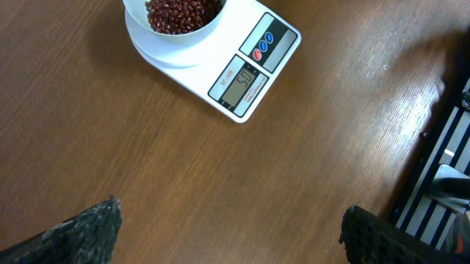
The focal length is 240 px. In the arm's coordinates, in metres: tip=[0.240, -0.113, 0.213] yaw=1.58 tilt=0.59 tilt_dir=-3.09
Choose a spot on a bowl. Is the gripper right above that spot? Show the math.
Bowl: pixel (141, 11)
Going straight down, the gripper lands at: (238, 180)
Error right in the picture ~ -0.118 m
Error up in the picture ~ 0.202 m
Picture right, in the arm's axes = (cos(yaw), sin(yaw)) = (cos(1.58), sin(1.58)) = (-0.009, 1.000)
Picture up, in the arm's axes = (-sin(yaw), cos(yaw)) = (-1.000, -0.009)
Move = error right * picture right + error up * picture up = -0.118 * (-0.009, 1.000) + 0.202 * (-1.000, -0.009) = (-0.201, -0.120) m
New position = tip + move = (0.240, -0.113) + (-0.201, -0.120) = (0.039, -0.233) m
Distance to move = sqrt((-0.201)**2 + (-0.120)**2) = 0.234 m
Lined up (within 0.02 m)? 0.234 >= 0.02, so no
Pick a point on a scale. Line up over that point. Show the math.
Scale: pixel (228, 67)
Going straight down, the gripper lands at: (238, 180)
Error right in the picture ~ -0.016 m
Error up in the picture ~ 0.148 m
Picture right, in the arm's axes = (cos(yaw), sin(yaw)) = (cos(1.58), sin(1.58)) = (-0.009, 1.000)
Picture up, in the arm's axes = (-sin(yaw), cos(yaw)) = (-1.000, -0.009)
Move = error right * picture right + error up * picture up = -0.016 * (-0.009, 1.000) + 0.148 * (-1.000, -0.009) = (-0.148, -0.017) m
New position = tip + move = (0.240, -0.113) + (-0.148, -0.017) = (0.092, -0.130) m
Distance to move = sqrt((-0.148)**2 + (-0.017)**2) = 0.149 m
Lined up before moving (within 0.02 m)? 0.149 >= 0.02, so no
